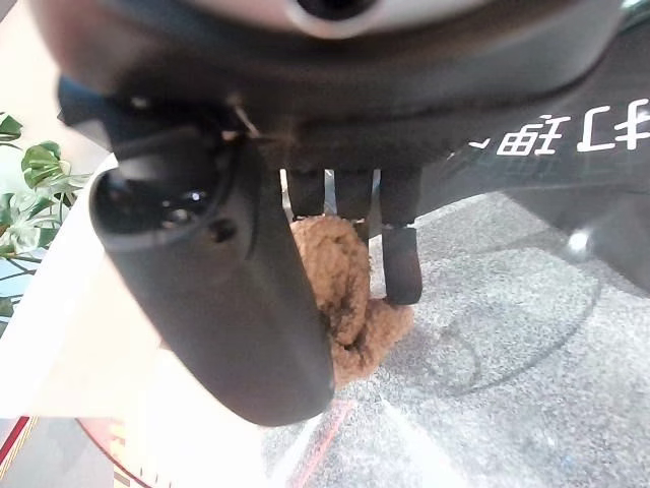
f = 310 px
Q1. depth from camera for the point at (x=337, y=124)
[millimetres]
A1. ~56 millimeters

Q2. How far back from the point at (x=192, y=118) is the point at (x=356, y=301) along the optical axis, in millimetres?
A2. ~59 millimeters

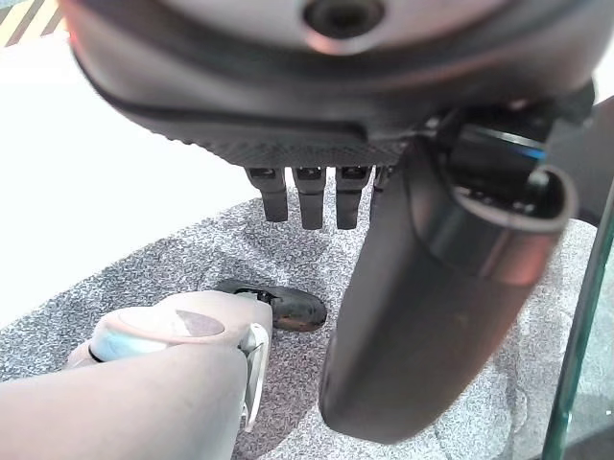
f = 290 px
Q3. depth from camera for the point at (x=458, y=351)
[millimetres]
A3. ~68 millimeters

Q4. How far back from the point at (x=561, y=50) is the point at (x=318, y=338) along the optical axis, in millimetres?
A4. ~453 millimeters

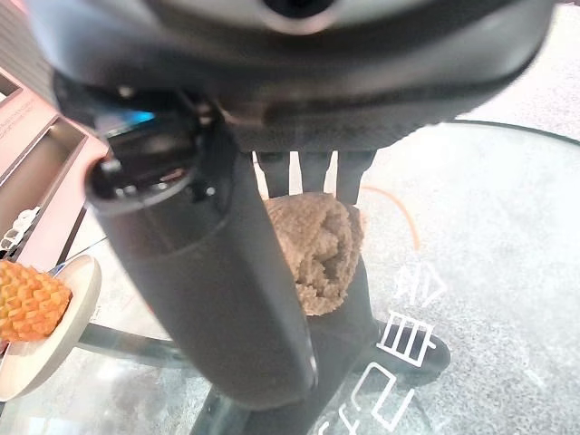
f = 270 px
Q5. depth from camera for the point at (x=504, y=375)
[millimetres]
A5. ~480 millimeters

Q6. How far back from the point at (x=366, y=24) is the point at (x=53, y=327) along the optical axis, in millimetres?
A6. ~316 millimeters

